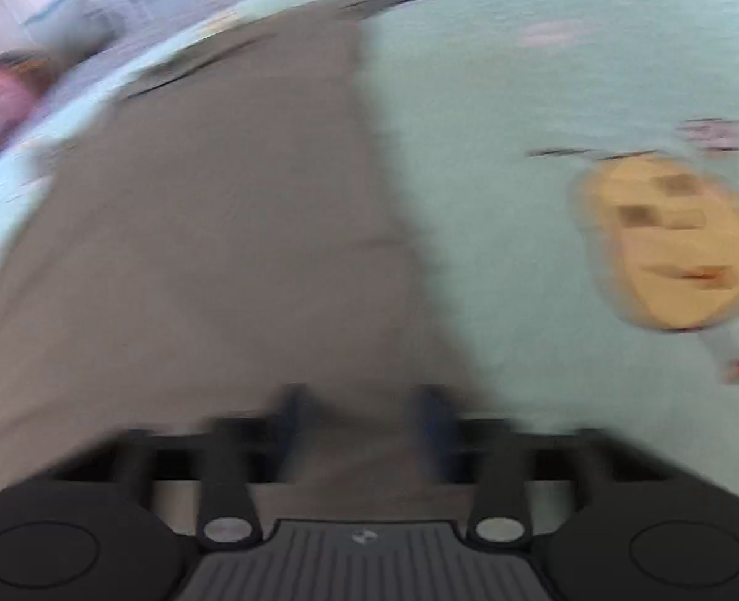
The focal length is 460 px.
[request] Compare the surface at (401, 507) with the surface at (591, 575): which one is closer to the camera?
Options: the surface at (591, 575) | the surface at (401, 507)
[reply] the surface at (591, 575)
[request] Tell me how far it is between the surface at (401, 507) and the surface at (668, 381).
Options: 6.7 inches | 4.2 inches
[reply] 4.2 inches
[request] The surface at (643, 484) and the surface at (642, 403): how much farther off is the second one?
Options: 3.3 inches | 2.1 inches
[reply] 3.3 inches
[request] Find the distance between the surface at (668, 381) and the camera.
Options: 22.4 inches | 44.4 inches | 11.3 inches | 5.7 inches
[reply] 5.7 inches
[request] Give me the range from the camera to the surface at (421, 514).
Options: 11.1 inches | 2.6 inches | 1.2 inches | 5.3 inches
[reply] 5.3 inches
[request] Need depth of the surface at (659, 64) from the camera.
Options: 9.9 inches | 5.1 inches
[reply] 9.9 inches
